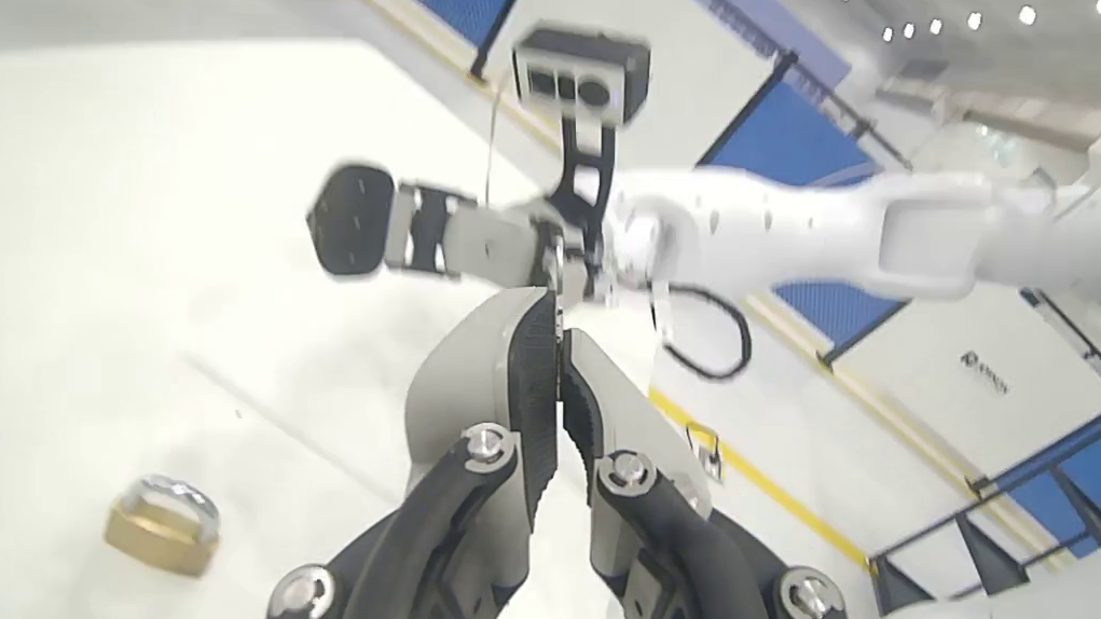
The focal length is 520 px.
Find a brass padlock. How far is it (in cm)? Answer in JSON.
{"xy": [165, 524], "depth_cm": 21.4}
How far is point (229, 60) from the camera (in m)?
0.504
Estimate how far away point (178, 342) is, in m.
0.299
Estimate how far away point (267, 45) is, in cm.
57.1
